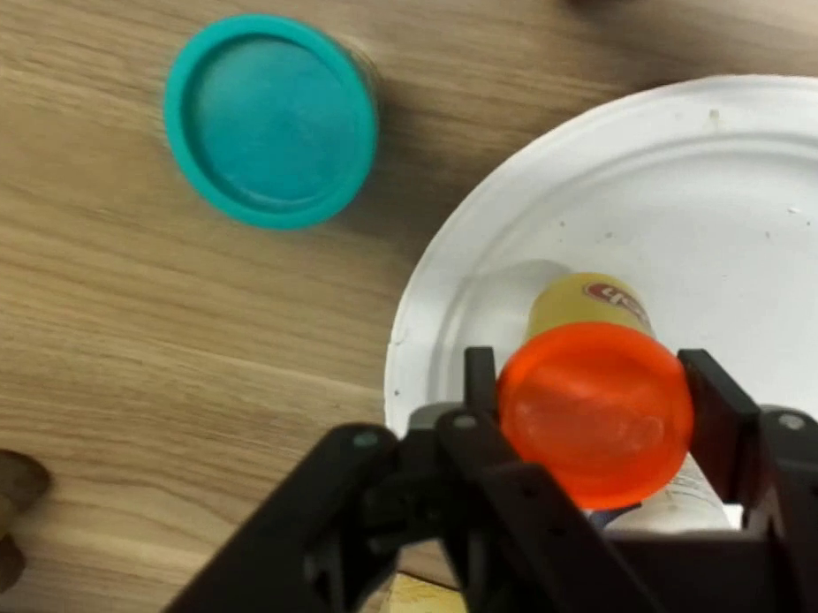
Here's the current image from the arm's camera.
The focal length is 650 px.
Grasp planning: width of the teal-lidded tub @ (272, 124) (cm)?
5.1 centimeters

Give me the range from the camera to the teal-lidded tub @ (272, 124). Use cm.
15.9 centimeters

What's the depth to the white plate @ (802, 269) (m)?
0.217 meters

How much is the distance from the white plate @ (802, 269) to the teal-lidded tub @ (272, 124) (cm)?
17.3 centimeters

